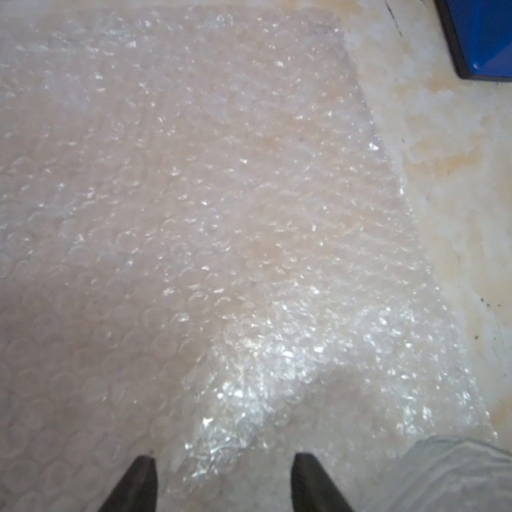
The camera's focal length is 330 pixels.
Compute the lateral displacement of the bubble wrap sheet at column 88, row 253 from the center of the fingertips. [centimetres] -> left 5.2
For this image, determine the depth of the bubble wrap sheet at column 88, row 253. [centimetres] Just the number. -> 12.9
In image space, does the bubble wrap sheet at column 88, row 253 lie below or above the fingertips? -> above
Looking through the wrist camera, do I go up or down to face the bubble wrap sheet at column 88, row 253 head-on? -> up
